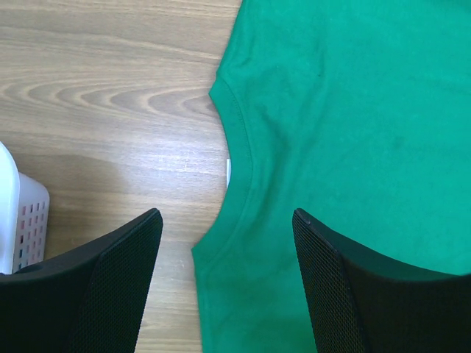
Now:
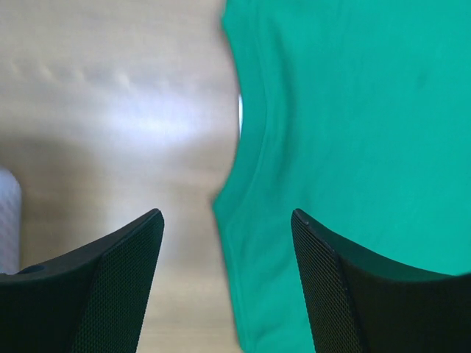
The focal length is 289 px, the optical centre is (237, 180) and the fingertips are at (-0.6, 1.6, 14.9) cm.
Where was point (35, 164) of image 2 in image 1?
[64, 178]
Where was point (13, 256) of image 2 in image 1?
[37, 257]
